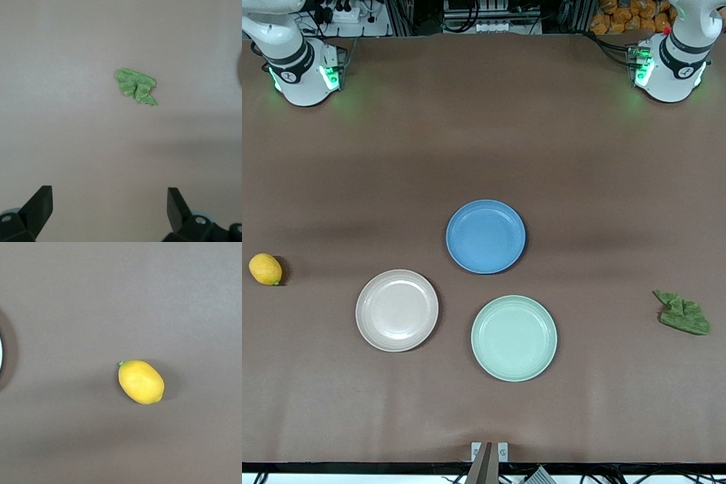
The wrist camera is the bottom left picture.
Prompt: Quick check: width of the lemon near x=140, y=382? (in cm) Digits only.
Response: 7.6

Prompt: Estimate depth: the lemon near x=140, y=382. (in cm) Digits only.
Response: 52.3

